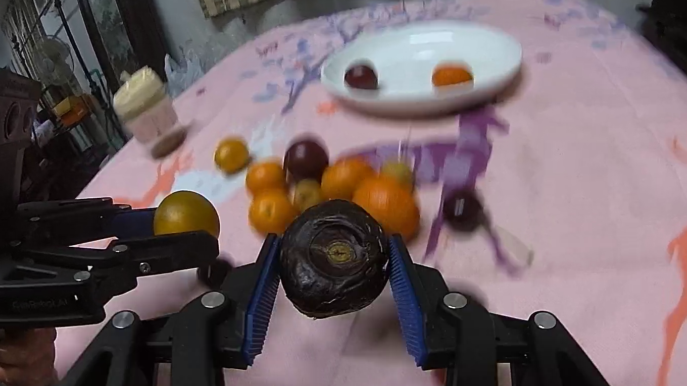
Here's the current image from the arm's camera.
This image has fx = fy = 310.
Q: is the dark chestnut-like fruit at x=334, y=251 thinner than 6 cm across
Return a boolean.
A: True
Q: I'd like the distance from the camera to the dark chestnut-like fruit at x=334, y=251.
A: ~10.7 cm.
